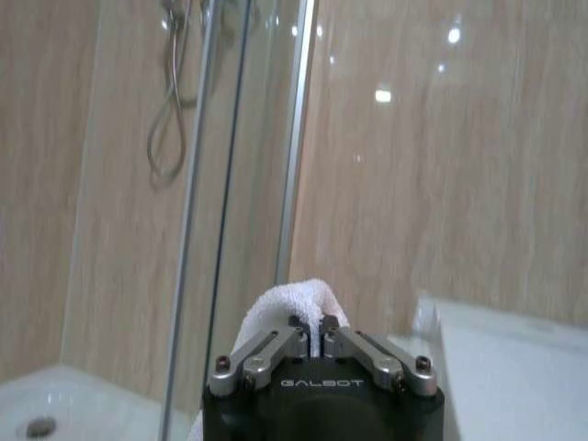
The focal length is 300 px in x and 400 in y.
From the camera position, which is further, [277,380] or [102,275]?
[102,275]

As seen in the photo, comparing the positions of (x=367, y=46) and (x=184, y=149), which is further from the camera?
(x=184, y=149)

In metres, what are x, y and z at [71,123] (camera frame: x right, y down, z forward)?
(-0.829, -0.286, 1.087)

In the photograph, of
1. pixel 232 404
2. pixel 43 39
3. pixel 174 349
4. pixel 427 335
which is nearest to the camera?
pixel 232 404

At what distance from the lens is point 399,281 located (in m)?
0.859

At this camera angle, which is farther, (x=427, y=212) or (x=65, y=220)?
(x=65, y=220)

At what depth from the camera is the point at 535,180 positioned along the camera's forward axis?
0.793 m

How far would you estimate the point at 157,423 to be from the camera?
0.955m

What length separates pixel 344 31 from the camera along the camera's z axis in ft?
3.053

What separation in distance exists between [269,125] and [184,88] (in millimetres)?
345

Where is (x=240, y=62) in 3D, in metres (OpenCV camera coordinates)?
(-0.110, -0.243, 0.585)

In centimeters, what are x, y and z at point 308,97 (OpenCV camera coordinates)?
(3.9, -31.2, 95.5)

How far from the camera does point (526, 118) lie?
804 millimetres

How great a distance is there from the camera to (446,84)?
0.857 m

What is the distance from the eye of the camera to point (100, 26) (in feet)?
3.766

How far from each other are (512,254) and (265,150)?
75.5cm

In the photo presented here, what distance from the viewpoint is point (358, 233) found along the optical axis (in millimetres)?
896

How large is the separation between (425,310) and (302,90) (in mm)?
601

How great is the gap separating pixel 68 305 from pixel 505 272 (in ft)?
4.825

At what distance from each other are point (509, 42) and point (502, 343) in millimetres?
655

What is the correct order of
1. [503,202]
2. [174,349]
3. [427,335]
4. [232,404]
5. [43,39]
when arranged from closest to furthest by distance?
[232,404] < [174,349] < [427,335] < [503,202] < [43,39]

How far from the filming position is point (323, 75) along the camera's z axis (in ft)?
3.100

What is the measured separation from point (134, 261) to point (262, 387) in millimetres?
1098
